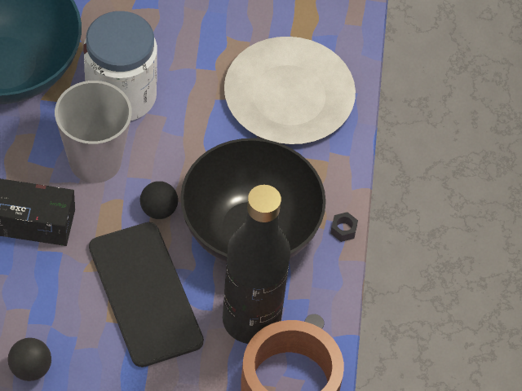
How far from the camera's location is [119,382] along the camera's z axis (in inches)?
71.17

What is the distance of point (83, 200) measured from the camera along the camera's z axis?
1.92 m

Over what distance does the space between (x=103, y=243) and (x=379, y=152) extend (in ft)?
2.98

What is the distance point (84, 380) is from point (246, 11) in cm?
49.3

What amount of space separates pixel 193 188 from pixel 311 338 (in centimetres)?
21.2

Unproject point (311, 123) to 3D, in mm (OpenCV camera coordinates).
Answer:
(54, -78, 1977)

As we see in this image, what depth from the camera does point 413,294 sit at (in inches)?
102.02

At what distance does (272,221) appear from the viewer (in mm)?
1671

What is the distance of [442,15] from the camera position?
286.0 centimetres

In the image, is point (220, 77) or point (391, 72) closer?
point (220, 77)

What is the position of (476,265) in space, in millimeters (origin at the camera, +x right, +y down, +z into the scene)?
(311, 100, 2623)

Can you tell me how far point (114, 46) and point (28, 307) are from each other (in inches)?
11.24

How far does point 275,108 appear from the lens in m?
1.99

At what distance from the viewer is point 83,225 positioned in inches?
74.85

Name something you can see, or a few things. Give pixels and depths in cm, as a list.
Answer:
- plate (289,90): 200.2 cm
- phone (146,294): 185.3 cm

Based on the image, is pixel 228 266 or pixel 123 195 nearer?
pixel 228 266

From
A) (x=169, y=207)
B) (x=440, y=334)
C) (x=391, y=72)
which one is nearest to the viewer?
(x=169, y=207)

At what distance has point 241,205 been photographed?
1.92m
